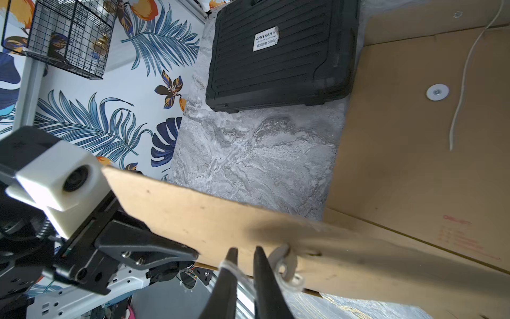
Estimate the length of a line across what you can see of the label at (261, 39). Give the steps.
Physical span ~ 6.2 cm
Opposite edges: (253, 42), (278, 34)
Apparent span = sqrt((278 - 253)**2 + (42 - 34)**2) = 26 px
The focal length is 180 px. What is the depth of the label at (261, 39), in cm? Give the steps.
Depth = focal length * physical span / apparent span = 180 * 6.2 / 26 = 42.9 cm
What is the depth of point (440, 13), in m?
0.290
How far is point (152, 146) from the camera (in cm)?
70.5
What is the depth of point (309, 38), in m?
0.343
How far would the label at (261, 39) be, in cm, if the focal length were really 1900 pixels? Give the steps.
Depth = focal length * physical span / apparent span = 1900 * 6.2 / 26 = 453.1 cm
